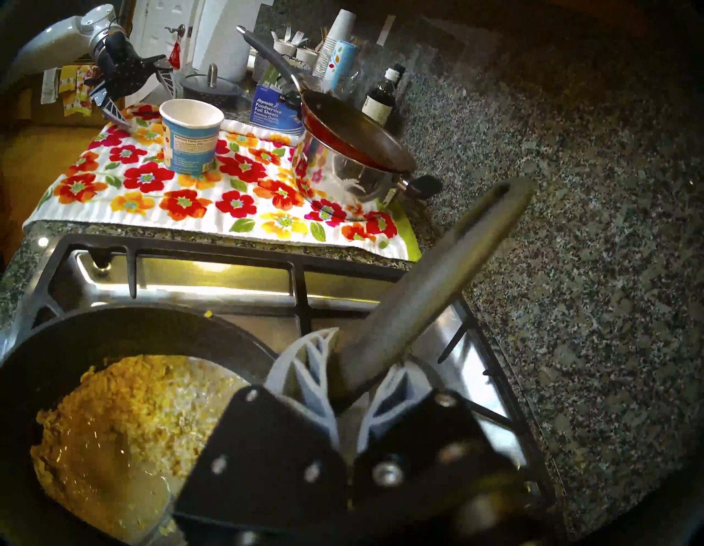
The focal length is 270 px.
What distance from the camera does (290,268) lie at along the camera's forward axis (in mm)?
298

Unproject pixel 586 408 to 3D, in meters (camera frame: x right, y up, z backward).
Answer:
(0.276, -0.159, -0.249)

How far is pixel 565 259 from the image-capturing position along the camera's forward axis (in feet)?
0.991

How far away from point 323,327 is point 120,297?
0.652 feet

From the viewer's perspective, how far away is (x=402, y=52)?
0.711m

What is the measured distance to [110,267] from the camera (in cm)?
23.1

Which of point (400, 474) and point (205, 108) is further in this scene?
point (205, 108)

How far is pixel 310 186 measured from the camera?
41.3cm

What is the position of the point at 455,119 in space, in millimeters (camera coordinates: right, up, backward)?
(217, 301, -502)

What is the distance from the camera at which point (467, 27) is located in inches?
18.48

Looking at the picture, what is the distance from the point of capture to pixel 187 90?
1.737ft

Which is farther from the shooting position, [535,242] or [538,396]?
[535,242]

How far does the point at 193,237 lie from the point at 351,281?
0.641 feet

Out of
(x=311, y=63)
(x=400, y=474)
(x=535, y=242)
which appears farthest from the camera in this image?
(x=311, y=63)

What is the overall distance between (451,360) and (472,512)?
0.942ft

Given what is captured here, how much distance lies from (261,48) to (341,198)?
0.955 ft

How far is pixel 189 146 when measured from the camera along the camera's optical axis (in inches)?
13.11

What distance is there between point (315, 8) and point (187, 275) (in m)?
1.420

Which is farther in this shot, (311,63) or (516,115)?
(311,63)

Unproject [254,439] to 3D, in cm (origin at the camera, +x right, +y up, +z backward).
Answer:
(-2.1, -3.9, -5.7)

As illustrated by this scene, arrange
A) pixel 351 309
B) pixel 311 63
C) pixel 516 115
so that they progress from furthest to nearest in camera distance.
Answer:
pixel 311 63
pixel 516 115
pixel 351 309

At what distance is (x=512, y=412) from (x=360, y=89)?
1.092 m

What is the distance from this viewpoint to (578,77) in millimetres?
275
